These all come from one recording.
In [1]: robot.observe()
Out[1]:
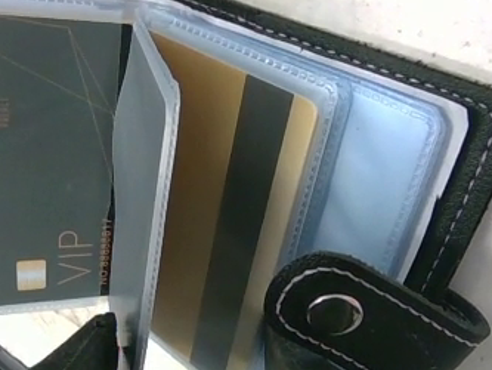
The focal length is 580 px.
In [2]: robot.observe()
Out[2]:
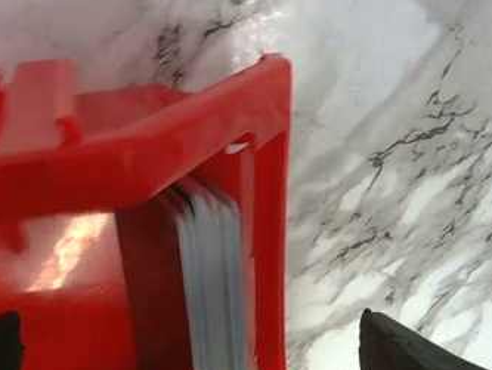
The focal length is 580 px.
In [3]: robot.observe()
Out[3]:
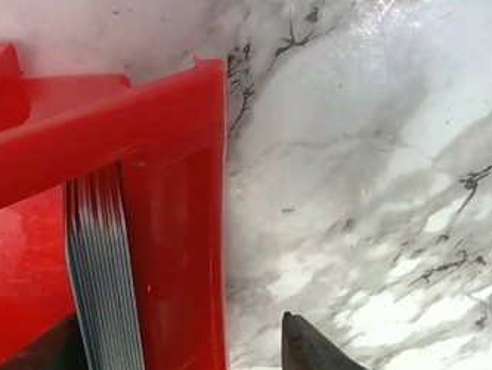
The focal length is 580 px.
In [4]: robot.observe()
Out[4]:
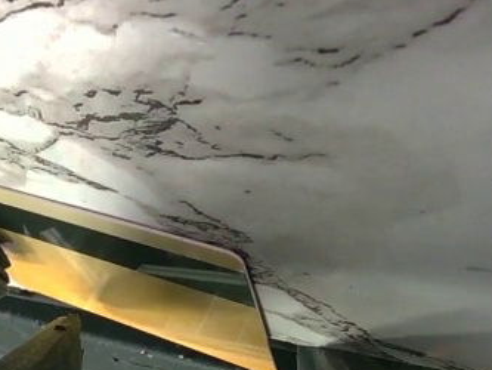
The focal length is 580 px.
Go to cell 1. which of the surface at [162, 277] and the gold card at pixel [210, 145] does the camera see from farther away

the surface at [162, 277]

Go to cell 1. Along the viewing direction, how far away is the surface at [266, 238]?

13.3 centimetres

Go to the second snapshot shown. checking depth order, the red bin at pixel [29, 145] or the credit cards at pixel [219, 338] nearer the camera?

the red bin

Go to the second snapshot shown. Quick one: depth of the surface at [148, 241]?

14.5 centimetres

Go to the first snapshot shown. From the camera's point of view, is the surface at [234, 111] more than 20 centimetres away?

no

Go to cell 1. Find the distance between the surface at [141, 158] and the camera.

12.3 centimetres

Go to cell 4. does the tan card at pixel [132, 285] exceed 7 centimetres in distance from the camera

yes

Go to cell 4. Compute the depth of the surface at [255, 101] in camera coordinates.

7.1 centimetres

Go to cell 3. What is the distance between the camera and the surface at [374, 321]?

19.3 centimetres

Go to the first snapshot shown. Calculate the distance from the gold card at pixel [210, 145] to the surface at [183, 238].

2.7 centimetres

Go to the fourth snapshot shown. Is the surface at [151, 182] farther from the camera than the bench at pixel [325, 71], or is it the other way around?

the surface at [151, 182]

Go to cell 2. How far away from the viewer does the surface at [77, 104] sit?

14.6 centimetres

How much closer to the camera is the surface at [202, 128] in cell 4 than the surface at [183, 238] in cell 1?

7.1 centimetres

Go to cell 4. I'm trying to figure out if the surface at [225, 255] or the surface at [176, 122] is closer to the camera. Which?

the surface at [176, 122]

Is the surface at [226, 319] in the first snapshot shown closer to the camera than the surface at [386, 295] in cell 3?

yes

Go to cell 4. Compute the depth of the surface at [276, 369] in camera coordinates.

13.9 centimetres

